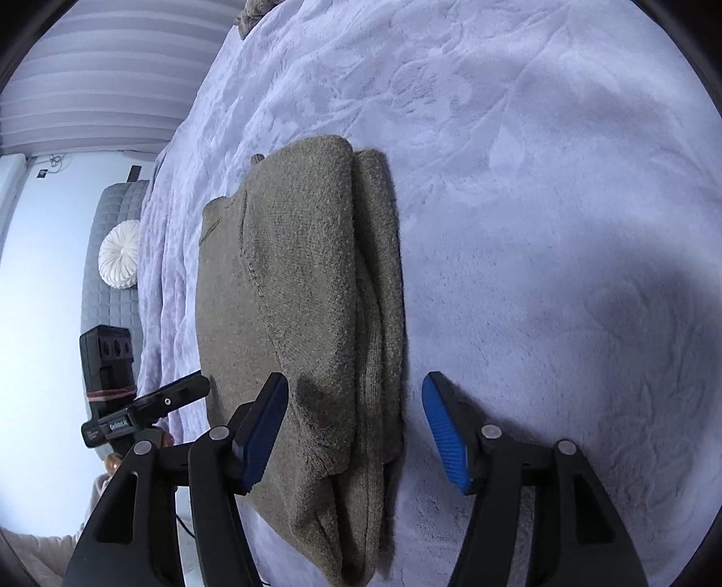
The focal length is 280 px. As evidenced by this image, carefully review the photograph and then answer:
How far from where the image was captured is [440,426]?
0.287 feet

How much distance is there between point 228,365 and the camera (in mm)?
206

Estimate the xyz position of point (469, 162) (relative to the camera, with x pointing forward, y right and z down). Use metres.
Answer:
(0.095, 0.047, -0.058)

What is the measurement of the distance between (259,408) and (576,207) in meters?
0.129

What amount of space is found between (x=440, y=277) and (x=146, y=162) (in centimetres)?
254.5

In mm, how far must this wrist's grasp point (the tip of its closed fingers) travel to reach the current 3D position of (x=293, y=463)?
60

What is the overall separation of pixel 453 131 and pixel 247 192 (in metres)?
0.148

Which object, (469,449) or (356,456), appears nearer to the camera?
(469,449)

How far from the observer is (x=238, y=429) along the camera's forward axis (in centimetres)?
7.8

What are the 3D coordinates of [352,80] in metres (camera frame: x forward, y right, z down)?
(0.127, -0.001, -0.137)

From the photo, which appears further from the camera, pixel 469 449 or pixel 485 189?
pixel 485 189

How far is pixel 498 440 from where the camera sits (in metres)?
0.069

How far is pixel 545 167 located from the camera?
0.233 ft

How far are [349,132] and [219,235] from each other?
163 millimetres

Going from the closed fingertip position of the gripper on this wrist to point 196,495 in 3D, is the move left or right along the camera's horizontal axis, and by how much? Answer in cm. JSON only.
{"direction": "left", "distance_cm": 4.0}

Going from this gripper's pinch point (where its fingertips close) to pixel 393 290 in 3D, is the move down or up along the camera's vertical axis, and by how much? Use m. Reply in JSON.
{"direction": "up", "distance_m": 0.044}

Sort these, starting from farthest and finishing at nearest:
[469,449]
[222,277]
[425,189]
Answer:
[222,277]
[425,189]
[469,449]

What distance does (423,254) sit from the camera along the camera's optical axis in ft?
0.373

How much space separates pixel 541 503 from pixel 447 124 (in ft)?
0.483

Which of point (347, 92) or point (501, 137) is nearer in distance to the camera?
point (501, 137)

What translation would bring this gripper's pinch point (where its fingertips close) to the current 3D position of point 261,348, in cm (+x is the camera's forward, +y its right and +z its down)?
(3.8, -5.9, -1.0)

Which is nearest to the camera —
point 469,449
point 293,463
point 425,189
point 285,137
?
point 469,449

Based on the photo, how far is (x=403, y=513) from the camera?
0.375 feet

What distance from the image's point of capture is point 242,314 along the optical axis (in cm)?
18.5

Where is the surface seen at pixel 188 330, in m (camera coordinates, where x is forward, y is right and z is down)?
(0.494, -0.337, 0.048)

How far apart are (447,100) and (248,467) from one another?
6.31 inches

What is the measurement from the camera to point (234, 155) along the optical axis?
304mm
